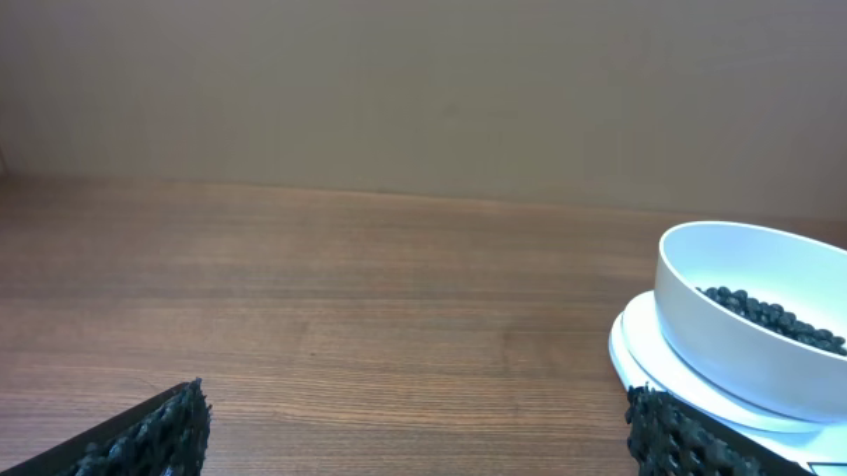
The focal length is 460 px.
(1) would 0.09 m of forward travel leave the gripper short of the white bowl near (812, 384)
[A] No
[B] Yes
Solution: B
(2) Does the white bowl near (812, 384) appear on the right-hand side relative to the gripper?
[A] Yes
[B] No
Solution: A
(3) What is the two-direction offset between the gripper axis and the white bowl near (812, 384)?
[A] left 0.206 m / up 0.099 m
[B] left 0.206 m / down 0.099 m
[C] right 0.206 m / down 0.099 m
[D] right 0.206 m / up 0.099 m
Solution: C
